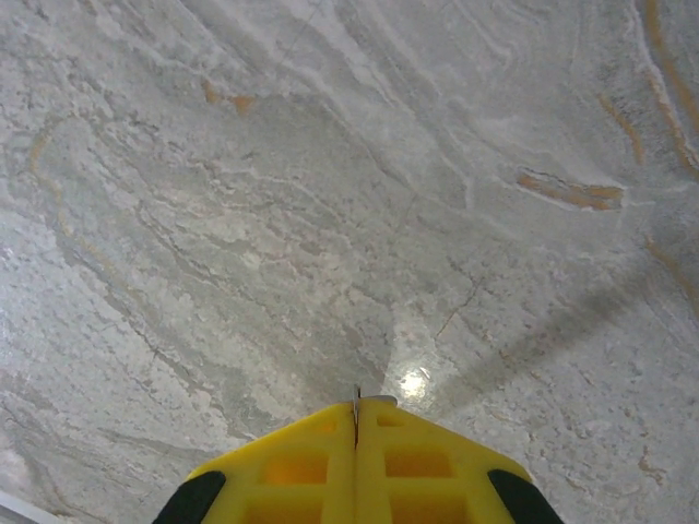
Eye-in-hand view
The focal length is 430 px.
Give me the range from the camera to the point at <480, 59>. 89 millimetres
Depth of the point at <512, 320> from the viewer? 110 millimetres
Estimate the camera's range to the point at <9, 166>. 108 millimetres
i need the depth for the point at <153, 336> 124 millimetres
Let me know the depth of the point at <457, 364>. 117 millimetres
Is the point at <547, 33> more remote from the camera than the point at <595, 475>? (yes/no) No
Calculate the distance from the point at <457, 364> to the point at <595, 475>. 58 millimetres
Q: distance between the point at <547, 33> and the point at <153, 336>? 125 millimetres
